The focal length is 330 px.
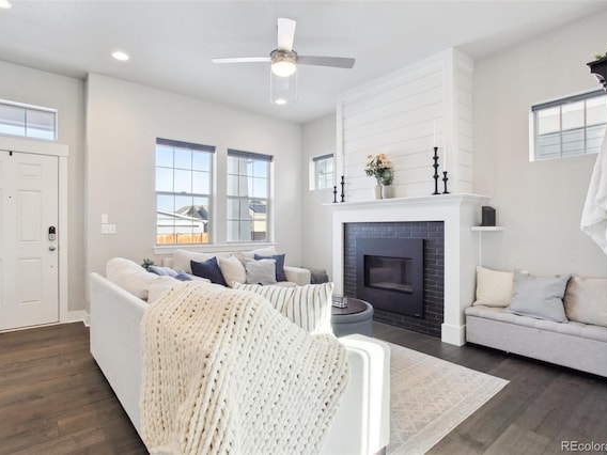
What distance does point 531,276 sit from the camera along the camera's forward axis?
3.33 m

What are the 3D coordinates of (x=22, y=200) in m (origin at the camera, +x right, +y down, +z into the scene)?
(-3.24, -0.31, 3.68)

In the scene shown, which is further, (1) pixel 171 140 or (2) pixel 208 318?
(1) pixel 171 140

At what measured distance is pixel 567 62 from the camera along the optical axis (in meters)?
3.18

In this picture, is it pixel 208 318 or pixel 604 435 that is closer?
pixel 208 318

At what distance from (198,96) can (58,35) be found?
1786mm

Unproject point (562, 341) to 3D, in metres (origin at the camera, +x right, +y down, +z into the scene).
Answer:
(2.09, 0.92, 2.79)

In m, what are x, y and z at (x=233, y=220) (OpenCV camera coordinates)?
(-1.13, -0.11, 5.26)

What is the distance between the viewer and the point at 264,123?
216 inches

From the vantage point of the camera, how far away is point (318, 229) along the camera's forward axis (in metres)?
5.69

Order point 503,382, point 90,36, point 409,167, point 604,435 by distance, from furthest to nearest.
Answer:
point 409,167, point 90,36, point 503,382, point 604,435

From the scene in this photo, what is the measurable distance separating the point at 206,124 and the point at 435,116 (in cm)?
311

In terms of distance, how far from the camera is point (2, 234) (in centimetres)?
356

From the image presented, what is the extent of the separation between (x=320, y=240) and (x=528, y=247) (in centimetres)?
299

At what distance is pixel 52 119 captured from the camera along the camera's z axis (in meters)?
3.95

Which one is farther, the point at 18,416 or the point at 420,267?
the point at 420,267

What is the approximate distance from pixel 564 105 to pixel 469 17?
4.13 ft

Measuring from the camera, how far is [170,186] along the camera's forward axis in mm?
4635

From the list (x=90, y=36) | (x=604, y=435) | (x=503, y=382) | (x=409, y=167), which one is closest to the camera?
(x=604, y=435)

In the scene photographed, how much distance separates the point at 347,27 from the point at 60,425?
12.3 feet

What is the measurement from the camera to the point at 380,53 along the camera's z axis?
11.8 ft

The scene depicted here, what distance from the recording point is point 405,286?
13.1 ft

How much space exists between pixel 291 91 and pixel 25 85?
10.5ft
